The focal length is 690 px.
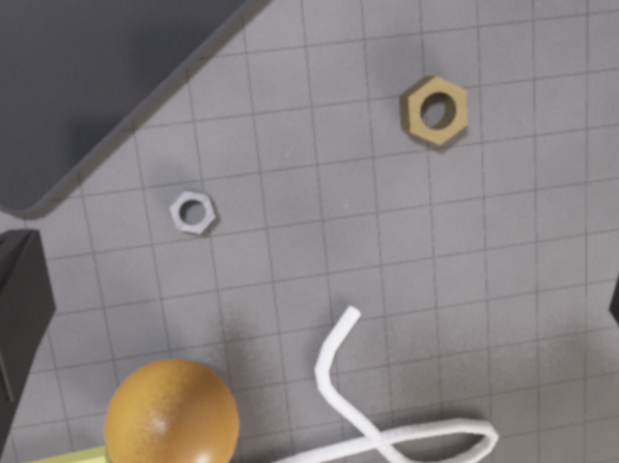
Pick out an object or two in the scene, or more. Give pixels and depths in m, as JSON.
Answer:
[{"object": "ball", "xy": [171, 427], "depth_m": 0.201}, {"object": "phone", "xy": [66, 20], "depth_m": 0.198}, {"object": "nut", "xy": [192, 224], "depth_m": 0.223}]

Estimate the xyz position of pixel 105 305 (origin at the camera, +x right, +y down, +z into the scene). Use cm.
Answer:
(-6.9, 2.5, 22.9)

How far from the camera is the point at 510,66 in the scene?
0.772 ft

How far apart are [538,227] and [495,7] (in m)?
0.079

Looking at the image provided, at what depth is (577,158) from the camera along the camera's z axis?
248mm

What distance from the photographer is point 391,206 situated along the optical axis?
0.786ft

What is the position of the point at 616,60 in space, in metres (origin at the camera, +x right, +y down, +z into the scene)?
(0.106, -0.059, 0.242)

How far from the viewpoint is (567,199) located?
9.90 inches

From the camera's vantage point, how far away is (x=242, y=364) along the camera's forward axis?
24.4cm

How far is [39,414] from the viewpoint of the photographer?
0.769 feet

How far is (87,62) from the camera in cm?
20.2

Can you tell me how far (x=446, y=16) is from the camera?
0.227 meters

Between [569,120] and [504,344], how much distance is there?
8.5 centimetres
